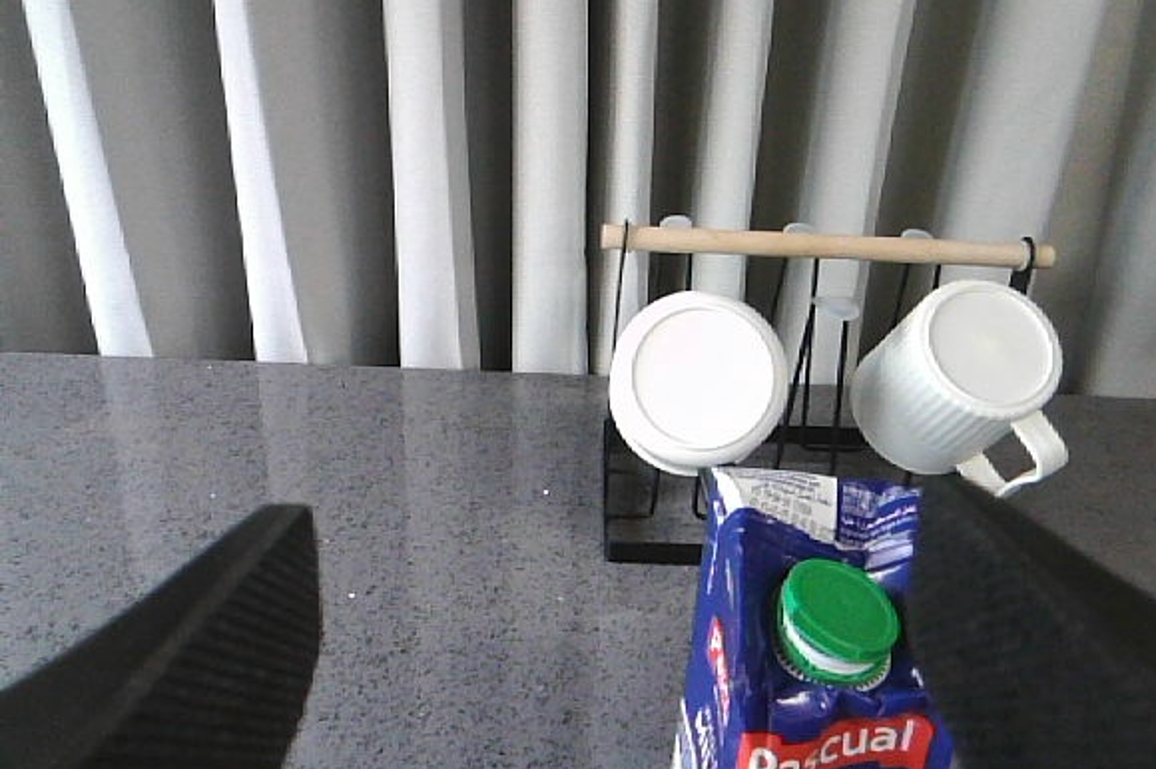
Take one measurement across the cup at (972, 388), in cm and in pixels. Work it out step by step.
Actual span ~ 11.1 cm
Opposite edges: (851, 396), (1058, 384)
Span in pixels = sqrt((1058 - 851)**2 + (396 - 384)**2) = 207 px
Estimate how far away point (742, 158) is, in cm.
64.0
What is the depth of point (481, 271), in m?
0.711
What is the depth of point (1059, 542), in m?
0.090
